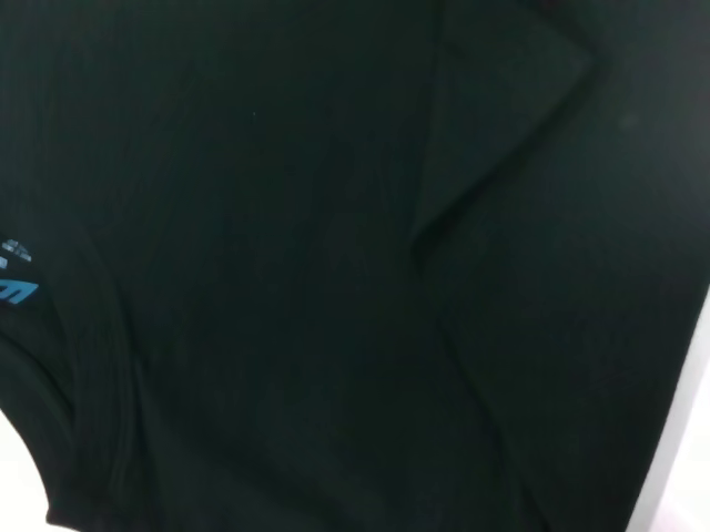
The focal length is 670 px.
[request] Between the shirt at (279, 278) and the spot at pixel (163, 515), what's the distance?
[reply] 9.8 cm
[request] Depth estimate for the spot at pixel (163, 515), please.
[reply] 24.9 cm
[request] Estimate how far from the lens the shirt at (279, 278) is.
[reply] 24.1 cm
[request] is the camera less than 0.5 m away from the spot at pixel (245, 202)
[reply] yes
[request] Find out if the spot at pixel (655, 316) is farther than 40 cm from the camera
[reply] no
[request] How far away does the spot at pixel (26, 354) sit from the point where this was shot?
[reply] 28.3 cm
